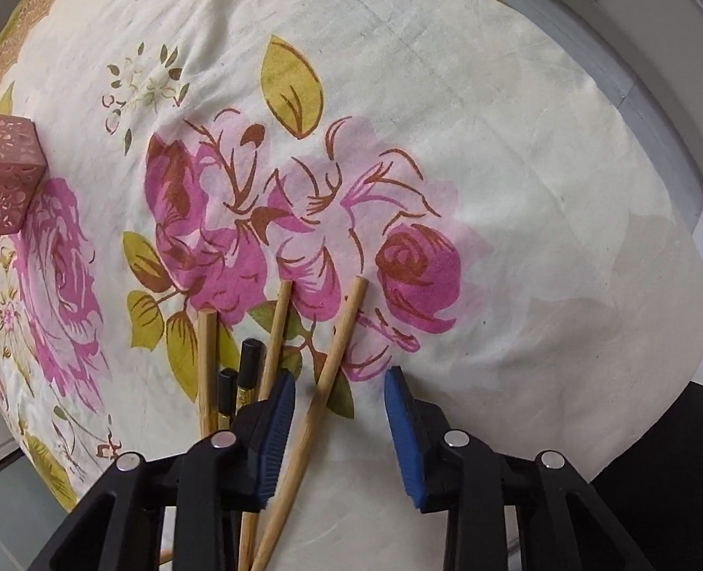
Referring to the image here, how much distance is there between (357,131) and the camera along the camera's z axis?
11.1 centimetres

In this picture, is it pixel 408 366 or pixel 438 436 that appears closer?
pixel 438 436

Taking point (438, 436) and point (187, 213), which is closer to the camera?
point (438, 436)

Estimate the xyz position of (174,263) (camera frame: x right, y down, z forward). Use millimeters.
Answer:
(-80, -11, 131)

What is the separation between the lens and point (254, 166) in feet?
0.39

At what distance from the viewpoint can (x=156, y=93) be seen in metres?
0.12

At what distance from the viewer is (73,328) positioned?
0.490ft

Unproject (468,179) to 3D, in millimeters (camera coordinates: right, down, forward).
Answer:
(42, -38, 108)

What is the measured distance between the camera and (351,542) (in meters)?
0.14

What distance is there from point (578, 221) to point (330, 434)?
136mm

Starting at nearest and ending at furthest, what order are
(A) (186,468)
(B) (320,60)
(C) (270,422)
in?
(A) (186,468)
(C) (270,422)
(B) (320,60)

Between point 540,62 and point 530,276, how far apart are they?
9.1cm

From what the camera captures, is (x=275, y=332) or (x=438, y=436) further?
(x=275, y=332)

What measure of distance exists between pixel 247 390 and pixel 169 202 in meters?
0.09

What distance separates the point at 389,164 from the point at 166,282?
110 mm

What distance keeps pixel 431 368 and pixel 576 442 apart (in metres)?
0.09

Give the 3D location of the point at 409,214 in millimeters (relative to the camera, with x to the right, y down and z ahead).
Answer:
(21, -26, 114)

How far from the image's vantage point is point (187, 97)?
117 mm

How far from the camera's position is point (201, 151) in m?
0.12

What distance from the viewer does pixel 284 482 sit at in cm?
13.9

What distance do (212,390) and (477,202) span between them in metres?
0.14

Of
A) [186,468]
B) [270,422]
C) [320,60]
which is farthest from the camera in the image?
[320,60]

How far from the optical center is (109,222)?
0.13 m
